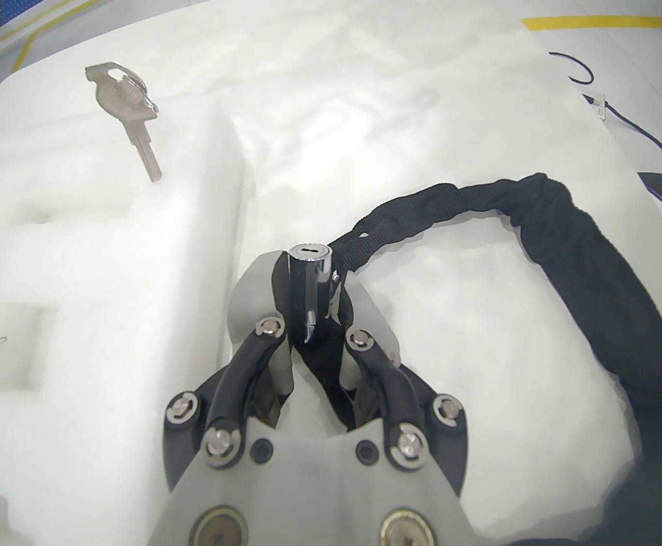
Where along the depth axis is the white foam block @ (x=104, y=259), counting from the camera (cm)? Digits only.
Answer: 12.5
How much distance separates the camera from the lock @ (x=308, y=289) (cm)? Digits only.
Answer: 10.8
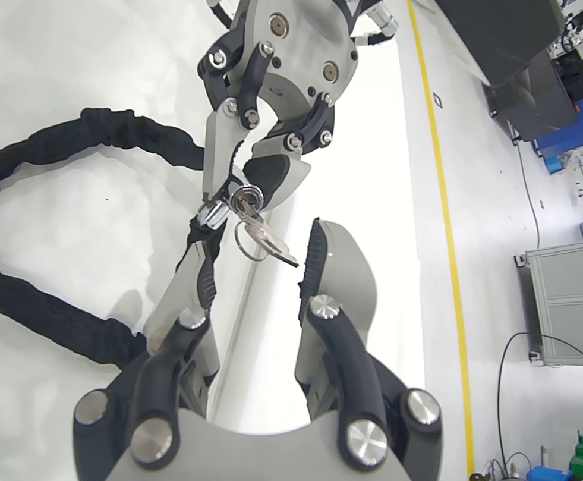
Where along the depth axis is the spot at pixel (x=500, y=246), counting from the camera (cm)? Digits only.
Answer: 246.2
How much distance separates the camera from the spot at pixel (x=473, y=307) (cm)? Digits only.
Answer: 193.5
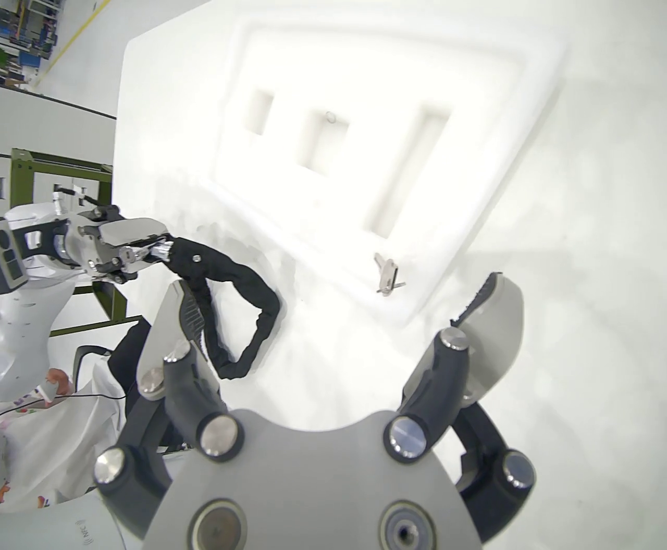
Where along the depth axis is the spot at pixel (x=328, y=152), counting from the camera (cm)? Digits only.
Answer: 22.7
How much distance separates the camera from the foam tray @ (x=469, y=103) (cm)? Digits only.
Answer: 14.8
